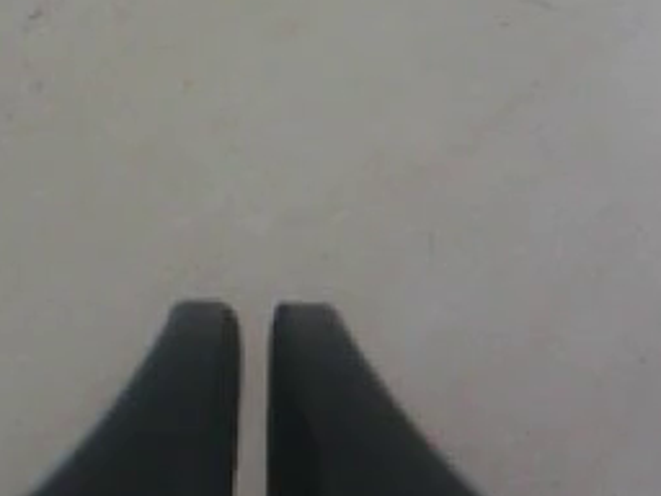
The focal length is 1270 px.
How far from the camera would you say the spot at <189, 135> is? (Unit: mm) 402 millimetres
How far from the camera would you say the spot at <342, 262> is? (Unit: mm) 391 millimetres
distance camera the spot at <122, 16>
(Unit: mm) 422 millimetres
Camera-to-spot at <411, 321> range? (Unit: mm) 386 millimetres
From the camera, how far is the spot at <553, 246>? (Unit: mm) 414 millimetres
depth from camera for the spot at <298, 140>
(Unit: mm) 412 millimetres
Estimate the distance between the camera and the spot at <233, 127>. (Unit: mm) 408 millimetres
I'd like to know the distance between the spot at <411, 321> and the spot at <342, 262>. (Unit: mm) 27 millimetres
